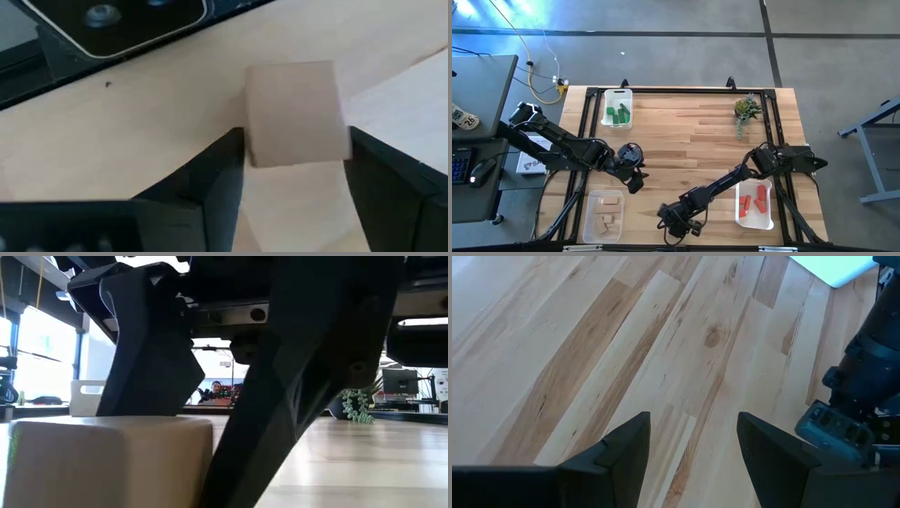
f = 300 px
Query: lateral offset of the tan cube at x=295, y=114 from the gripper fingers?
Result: It's 0.2 cm left.
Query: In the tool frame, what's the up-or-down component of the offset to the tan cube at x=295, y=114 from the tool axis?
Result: 1.7 cm up in the tool frame.
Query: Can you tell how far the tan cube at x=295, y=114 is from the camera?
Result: The tan cube at x=295, y=114 sits about 8.9 cm away.
